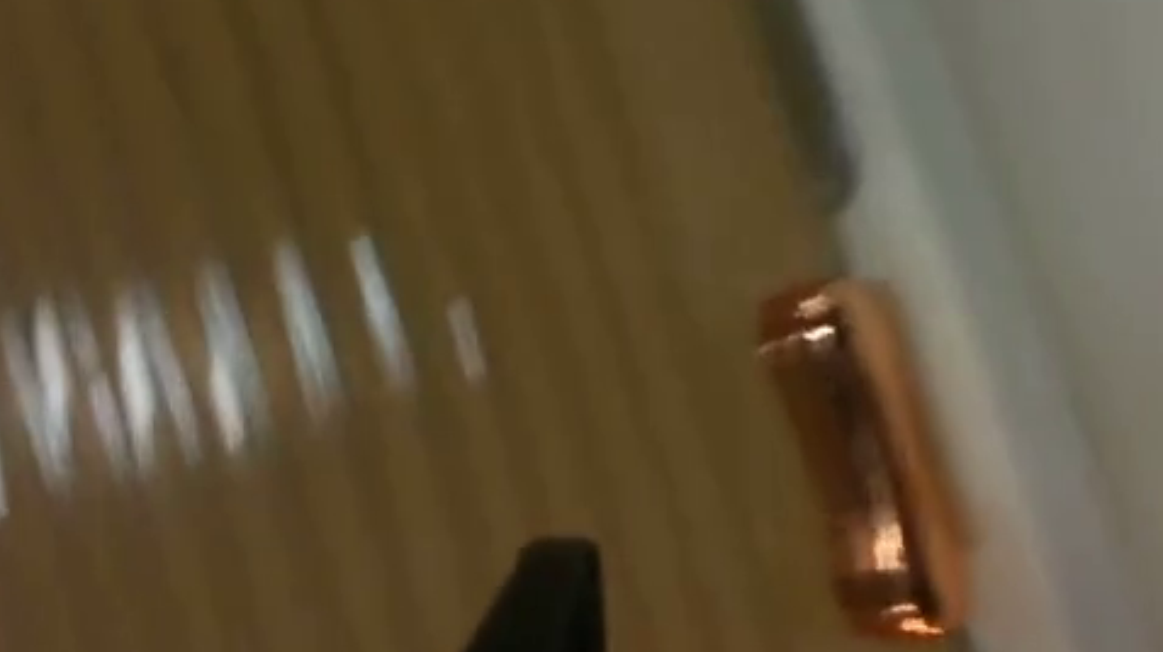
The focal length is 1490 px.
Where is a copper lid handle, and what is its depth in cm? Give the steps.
Position in the image: (862, 465)
Opposite edges: (814, 282), (929, 639)
Size in pixels = sqrt((929 - 814)^2 + (639 - 282)^2) = 375 px
Real size: about 4.3 cm
Depth = focal length * real size / size in pixels = 1490 * 4.3 / 375 = 17.1 cm
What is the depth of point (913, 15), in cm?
20.3
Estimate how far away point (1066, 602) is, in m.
0.179
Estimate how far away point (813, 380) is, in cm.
17.8
